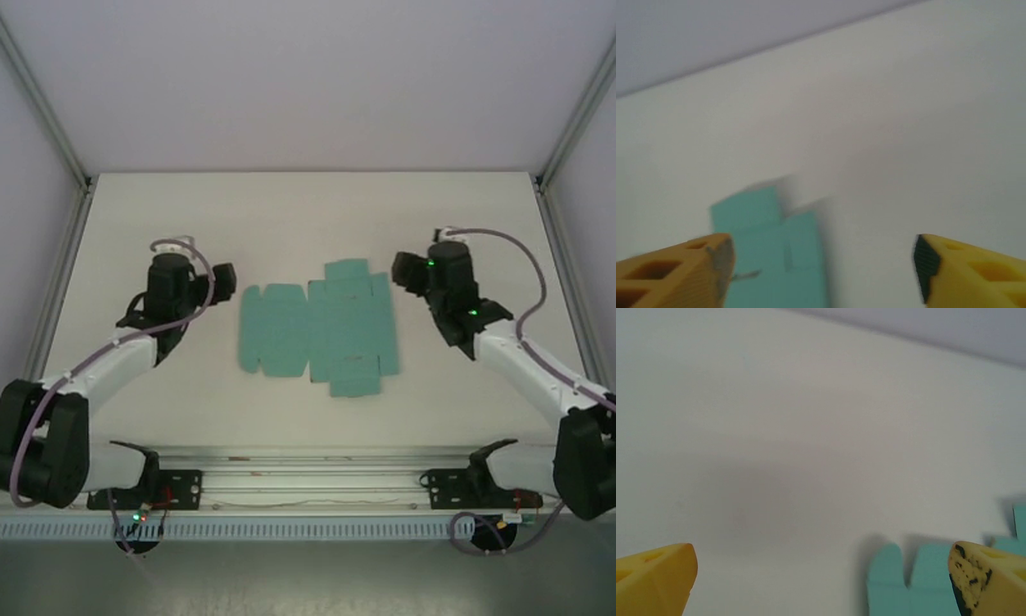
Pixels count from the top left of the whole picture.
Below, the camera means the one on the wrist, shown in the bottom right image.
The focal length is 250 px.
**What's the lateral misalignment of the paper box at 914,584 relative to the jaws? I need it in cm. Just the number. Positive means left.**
-8.1

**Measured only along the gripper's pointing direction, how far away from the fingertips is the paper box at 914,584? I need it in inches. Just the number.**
3.3

